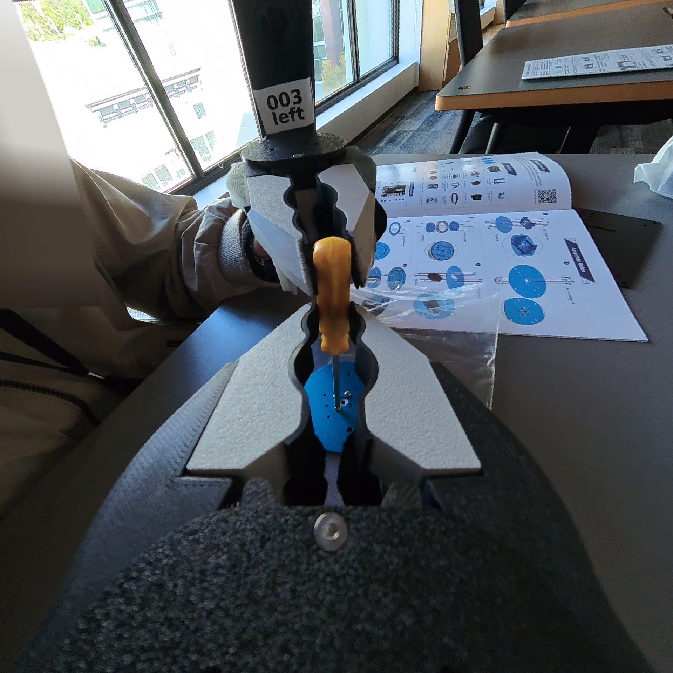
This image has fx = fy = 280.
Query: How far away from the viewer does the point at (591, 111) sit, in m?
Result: Around 0.684 m.
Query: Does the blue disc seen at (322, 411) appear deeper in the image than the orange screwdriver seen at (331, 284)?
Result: yep
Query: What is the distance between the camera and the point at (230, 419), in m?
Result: I'd say 0.075 m.
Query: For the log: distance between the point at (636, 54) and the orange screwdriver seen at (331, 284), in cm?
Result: About 123.8 cm.
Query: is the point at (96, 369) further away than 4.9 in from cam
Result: yep
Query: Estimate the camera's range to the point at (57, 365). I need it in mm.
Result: Depth: 272 mm.
